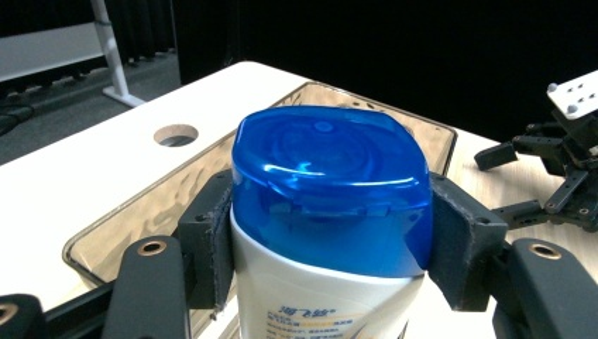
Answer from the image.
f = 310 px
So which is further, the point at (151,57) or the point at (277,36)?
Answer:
the point at (151,57)
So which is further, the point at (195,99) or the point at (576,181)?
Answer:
the point at (195,99)
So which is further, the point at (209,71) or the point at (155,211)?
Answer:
the point at (209,71)
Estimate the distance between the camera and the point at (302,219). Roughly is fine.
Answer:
roughly 7 centimetres
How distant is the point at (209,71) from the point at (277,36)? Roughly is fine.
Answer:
roughly 52 centimetres
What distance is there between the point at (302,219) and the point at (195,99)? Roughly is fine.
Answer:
roughly 40 centimetres
